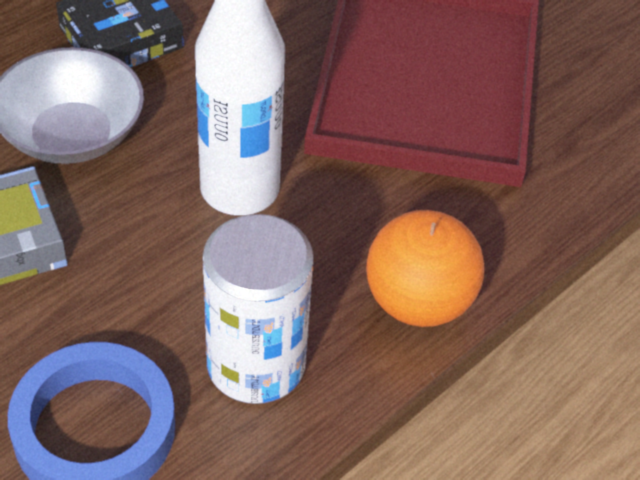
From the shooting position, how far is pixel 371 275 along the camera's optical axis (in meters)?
0.829

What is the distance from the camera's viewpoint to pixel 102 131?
3.131ft

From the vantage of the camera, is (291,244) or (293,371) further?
(293,371)

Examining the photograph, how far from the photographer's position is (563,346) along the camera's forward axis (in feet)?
5.357

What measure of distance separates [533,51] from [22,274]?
0.453 meters

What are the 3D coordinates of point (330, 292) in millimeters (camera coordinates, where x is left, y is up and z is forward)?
(-7, -37, 872)

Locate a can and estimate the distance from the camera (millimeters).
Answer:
[257, 307], 723 millimeters

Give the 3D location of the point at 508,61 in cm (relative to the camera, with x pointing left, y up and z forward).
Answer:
(-15.8, 15.0, 103.0)

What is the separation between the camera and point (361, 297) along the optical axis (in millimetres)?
870

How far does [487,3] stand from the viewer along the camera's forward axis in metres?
1.065

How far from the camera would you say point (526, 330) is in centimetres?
164.6

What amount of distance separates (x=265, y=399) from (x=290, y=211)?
0.170 metres

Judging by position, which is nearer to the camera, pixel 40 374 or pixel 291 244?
pixel 291 244

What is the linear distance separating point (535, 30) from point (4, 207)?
463 millimetres

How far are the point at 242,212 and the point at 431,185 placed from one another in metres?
0.148

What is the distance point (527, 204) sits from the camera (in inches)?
36.77

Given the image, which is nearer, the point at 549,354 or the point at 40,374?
the point at 40,374

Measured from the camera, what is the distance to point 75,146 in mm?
943

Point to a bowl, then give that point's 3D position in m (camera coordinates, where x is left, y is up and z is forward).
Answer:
[68, 104], at (0.199, 0.107, 0.971)
